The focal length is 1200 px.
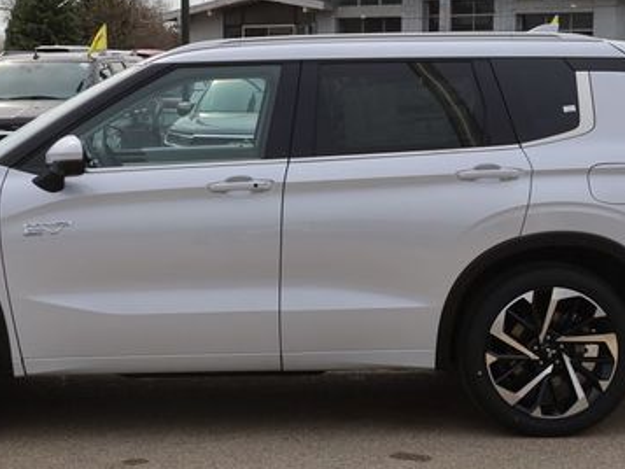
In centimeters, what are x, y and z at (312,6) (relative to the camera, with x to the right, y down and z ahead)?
(-1, -744, 3918)

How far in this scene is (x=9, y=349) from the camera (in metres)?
5.28

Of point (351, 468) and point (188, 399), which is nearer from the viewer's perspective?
point (351, 468)

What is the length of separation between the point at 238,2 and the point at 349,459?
3659 centimetres

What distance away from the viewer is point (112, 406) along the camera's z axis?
607cm

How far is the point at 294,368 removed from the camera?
543cm

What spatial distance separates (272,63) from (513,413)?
195 centimetres

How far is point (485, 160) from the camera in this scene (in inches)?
214

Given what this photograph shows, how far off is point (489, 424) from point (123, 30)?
57122 mm

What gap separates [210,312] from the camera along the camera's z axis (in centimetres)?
529

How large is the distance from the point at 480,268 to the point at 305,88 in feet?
3.74

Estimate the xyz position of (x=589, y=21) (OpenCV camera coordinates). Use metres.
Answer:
(8.85, -6.82, 39.20)

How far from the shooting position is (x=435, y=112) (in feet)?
18.2

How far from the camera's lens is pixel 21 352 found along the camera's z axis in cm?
528

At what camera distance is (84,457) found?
523cm

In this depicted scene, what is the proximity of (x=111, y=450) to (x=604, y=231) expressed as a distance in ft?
7.93

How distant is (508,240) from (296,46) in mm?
1332

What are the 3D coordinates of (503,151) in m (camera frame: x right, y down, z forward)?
(0.86, -0.38, 5.48)

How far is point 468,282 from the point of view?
541 cm
